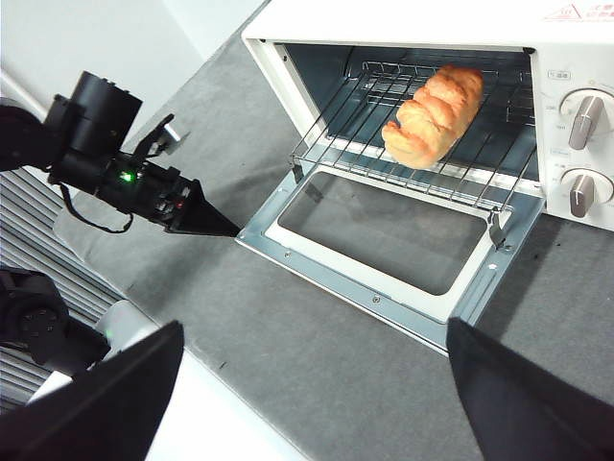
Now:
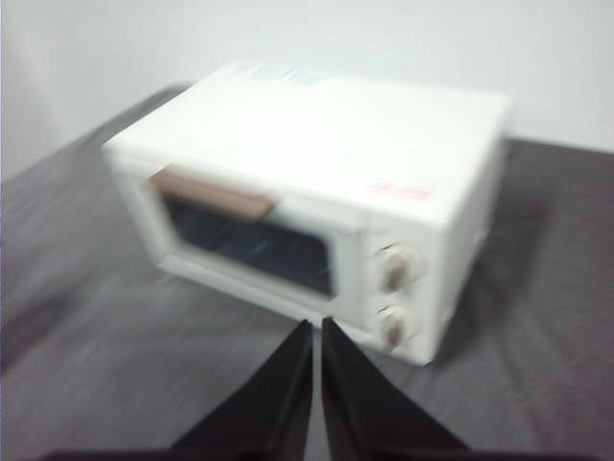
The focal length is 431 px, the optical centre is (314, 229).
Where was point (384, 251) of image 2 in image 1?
[565, 100]
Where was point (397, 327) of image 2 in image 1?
[584, 192]
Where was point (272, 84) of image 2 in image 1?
out of view
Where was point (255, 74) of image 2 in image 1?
out of view
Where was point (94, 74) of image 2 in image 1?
out of view
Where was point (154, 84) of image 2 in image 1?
out of view
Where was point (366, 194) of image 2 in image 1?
[538, 27]
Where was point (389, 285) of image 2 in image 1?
[575, 141]
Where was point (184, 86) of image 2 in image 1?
out of view
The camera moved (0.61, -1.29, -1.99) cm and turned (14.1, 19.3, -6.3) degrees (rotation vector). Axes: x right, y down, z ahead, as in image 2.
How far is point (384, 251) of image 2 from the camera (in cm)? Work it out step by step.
Same point in image 1: (565, 100)
Lens distortion: small
With the camera's turn undone = (565, 100) rotated by (-14.1, -19.3, 6.3) degrees = (397, 235)
Shift in y = 235 − 251 = -16 px
Pixels from centre = 235 − 229 = 6 px
Depth = (focal length × move down − pixels from centre × move ahead) ÷ shift = (431 × (-1.29) − 6 × (-1.99)) ÷ (-16) = (-555.99 − (-11.94)) ÷ (-16) = -544.05 ÷ (-16) = 34.0 cm
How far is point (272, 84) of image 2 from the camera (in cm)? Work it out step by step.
Same point in image 1: out of view, so can't triangulate
Depth by eye ≈ 51.7 cm
